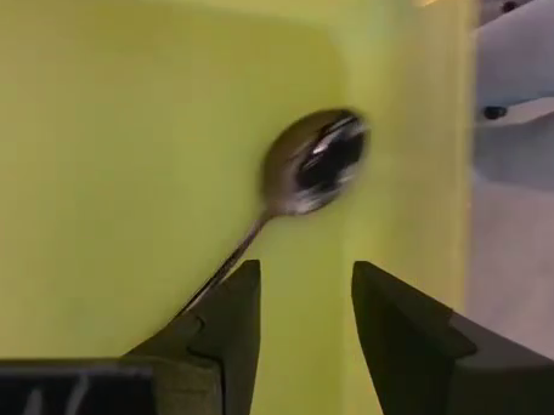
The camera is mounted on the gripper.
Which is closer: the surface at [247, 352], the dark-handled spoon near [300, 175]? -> the surface at [247, 352]
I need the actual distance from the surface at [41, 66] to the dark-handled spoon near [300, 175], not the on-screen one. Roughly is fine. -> 11 cm
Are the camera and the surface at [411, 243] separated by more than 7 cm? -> yes
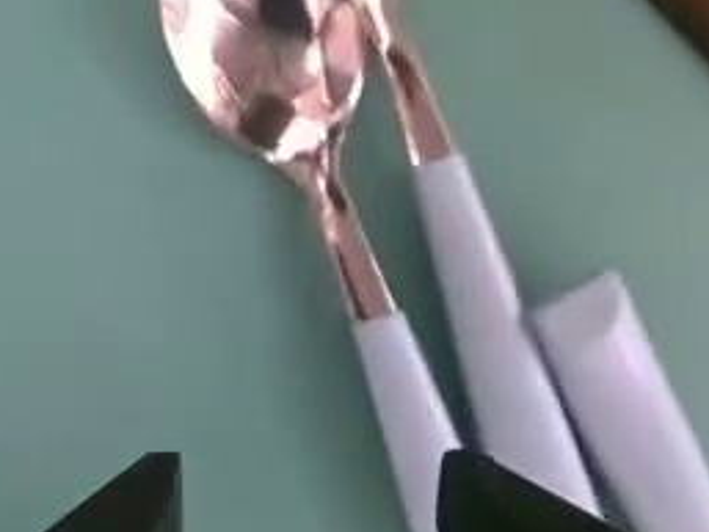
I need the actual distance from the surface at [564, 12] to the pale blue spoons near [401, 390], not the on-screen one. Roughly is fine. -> 7 cm
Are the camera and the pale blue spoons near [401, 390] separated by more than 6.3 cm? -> yes
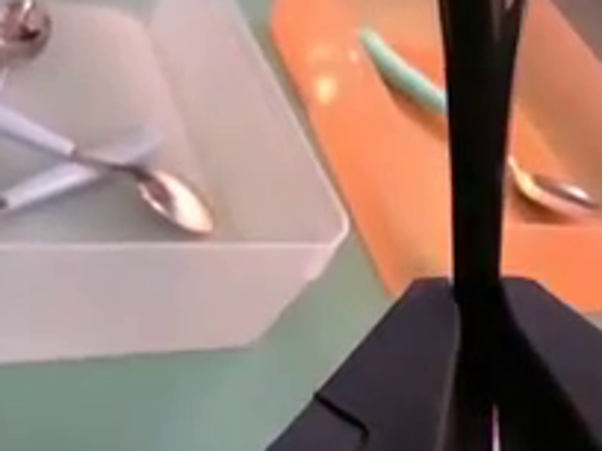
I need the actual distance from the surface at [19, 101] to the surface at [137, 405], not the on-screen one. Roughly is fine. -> 17 cm
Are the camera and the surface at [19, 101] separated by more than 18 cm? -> yes
